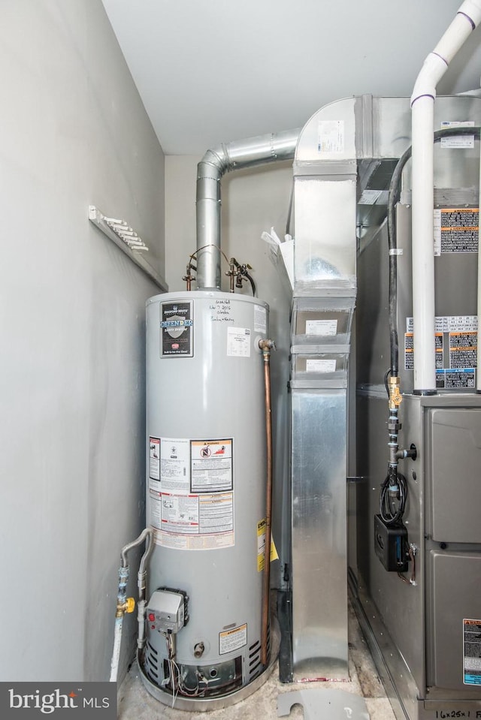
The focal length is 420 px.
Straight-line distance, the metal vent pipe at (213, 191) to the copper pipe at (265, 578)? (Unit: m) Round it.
1.6 metres

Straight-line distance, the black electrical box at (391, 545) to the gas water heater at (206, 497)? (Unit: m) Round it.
0.6 metres

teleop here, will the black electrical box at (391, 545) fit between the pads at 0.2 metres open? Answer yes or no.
yes

